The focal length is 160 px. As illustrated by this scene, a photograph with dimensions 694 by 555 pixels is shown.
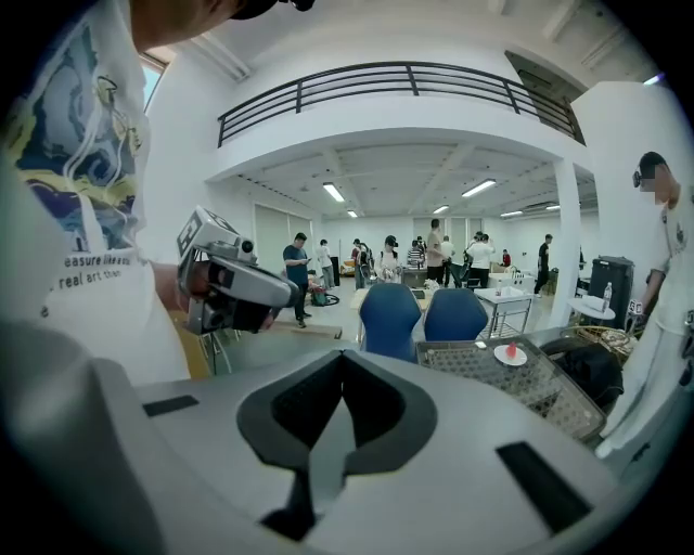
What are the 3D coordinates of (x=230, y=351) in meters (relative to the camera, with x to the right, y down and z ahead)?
(-1.587, 1.100, 1.837)

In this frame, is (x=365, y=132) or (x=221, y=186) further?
(x=221, y=186)

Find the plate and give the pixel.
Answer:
(510, 356)

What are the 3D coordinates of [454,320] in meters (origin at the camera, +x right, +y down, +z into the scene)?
(0.723, 0.322, 0.943)

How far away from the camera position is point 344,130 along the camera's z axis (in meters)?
1.442

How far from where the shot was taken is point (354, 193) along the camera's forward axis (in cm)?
411.0

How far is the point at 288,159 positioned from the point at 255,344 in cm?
294.2

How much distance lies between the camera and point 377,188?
3.939m

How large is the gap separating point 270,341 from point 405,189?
4.621 meters

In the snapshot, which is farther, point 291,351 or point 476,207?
point 476,207

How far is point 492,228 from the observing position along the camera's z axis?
15.454 ft

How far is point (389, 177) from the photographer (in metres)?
3.239

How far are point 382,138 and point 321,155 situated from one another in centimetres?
115.4

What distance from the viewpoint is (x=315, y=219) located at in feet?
18.070

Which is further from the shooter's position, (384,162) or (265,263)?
(265,263)

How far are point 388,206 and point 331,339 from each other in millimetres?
4401

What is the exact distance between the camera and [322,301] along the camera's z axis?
3966 millimetres

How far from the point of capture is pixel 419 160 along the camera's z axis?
8.091 feet
